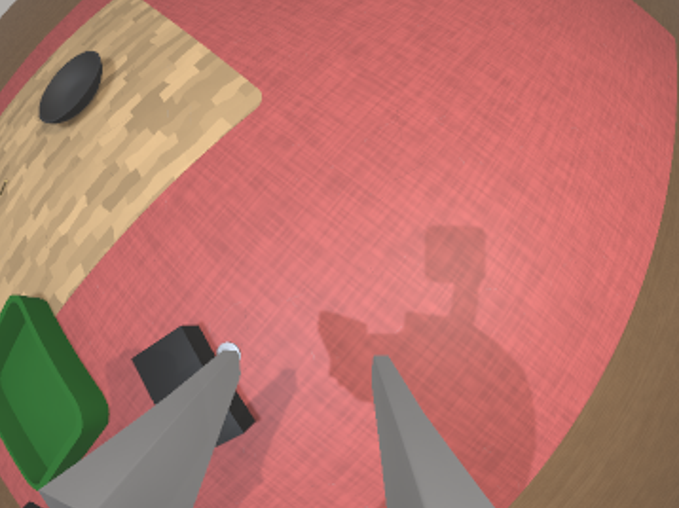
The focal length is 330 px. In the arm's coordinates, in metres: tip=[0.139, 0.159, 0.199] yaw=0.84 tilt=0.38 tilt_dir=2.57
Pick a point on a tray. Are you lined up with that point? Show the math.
Tray: pixel (36, 393)
Going straight down, the gripper lands at: (328, 343)
Error right in the image ≈ -0.300 m
Error up in the image ≈ -0.090 m
Image right, in the arm's axes = (cos(yaw), sin(yaw)) = (cos(0.84), sin(0.84)) = (0.667, 0.745)
Image up, in the arm's axes = (-sin(yaw), cos(yaw)) = (-0.745, 0.667)
Move = error right * image right + error up * image up = -0.300 * (0.667, 0.745) + (-0.090) * (-0.745, 0.667) = (-0.133, -0.284) m
Target = tip + move = (0.139, 0.159) + (-0.133, -0.284) = (0.006, -0.125) m
Distance to move = sqrt((-0.133)^2 + (-0.284)^2) = 0.314 m
Lined up (within 0.02 m)? 0.314 >= 0.02, so no
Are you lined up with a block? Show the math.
Block: pixel (177, 366)
Going straight down, the gripper lands at: (328, 343)
Error right in the image ≈ -0.100 m
Error up in the image ≈ -0.021 m
Image right, in the arm's axes = (cos(yaw), sin(yaw)) = (cos(0.84), sin(0.84)) = (0.667, 0.745)
Image up, in the arm's axes = (-sin(yaw), cos(yaw)) = (-0.745, 0.667)
Move = error right * image right + error up * image up = -0.100 * (0.667, 0.745) + (-0.021) * (-0.745, 0.667) = (-0.051, -0.089) m
Target = tip + move = (0.139, 0.159) + (-0.051, -0.089) = (0.088, 0.070) m
Distance to move = sqrt((-0.051)^2 + (-0.089)^2) = 0.103 m
Lined up (within 0.02 m)? 0.103 >= 0.02, so no
